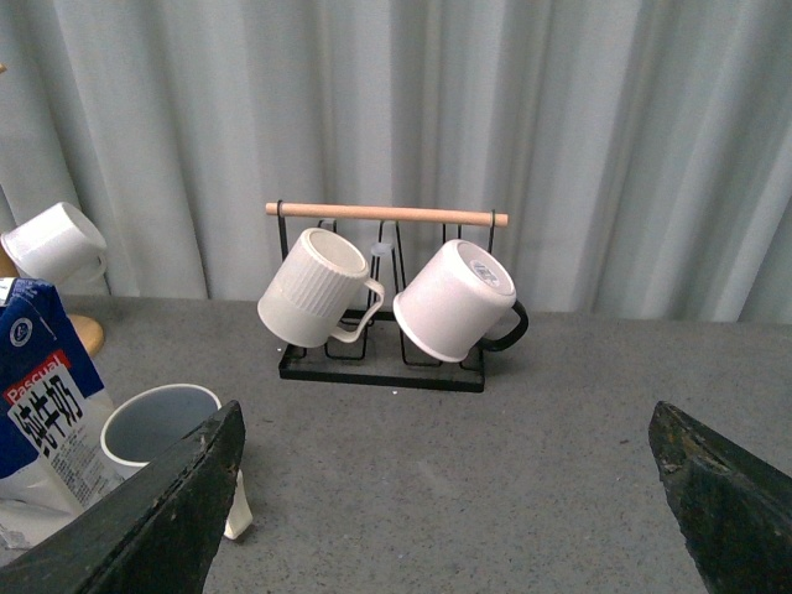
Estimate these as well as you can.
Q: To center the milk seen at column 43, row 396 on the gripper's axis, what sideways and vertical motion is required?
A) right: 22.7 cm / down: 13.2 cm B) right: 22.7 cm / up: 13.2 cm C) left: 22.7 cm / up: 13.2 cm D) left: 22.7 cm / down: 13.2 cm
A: D
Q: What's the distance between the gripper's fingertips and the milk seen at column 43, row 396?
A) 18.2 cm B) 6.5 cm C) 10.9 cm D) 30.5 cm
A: D
